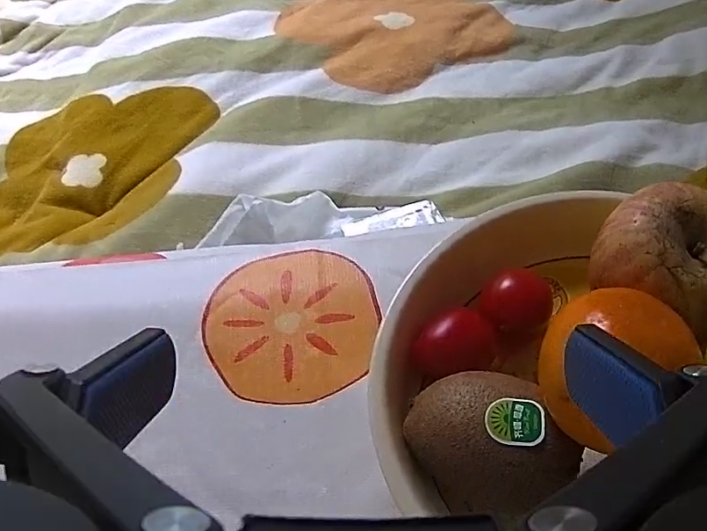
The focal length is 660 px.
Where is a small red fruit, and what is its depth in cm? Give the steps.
Pixel: (456, 340)
Opposite edges: (410, 350), (495, 334)
Size in pixels = √((495 − 410)² + (350 − 334)²) = 86 px
Physical size ≈ 3.5 cm
Distance = focal length × physical size ÷ size in pixels = 660 × 3.5 ÷ 86 = 26.9 cm
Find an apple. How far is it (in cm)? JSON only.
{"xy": [675, 242], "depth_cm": 23.2}
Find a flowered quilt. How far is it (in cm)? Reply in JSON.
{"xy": [80, 87], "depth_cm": 74.3}
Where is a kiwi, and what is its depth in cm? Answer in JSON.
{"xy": [479, 476], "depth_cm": 20.6}
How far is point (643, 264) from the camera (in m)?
0.231
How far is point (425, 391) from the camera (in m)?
0.232
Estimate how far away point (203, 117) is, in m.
0.678
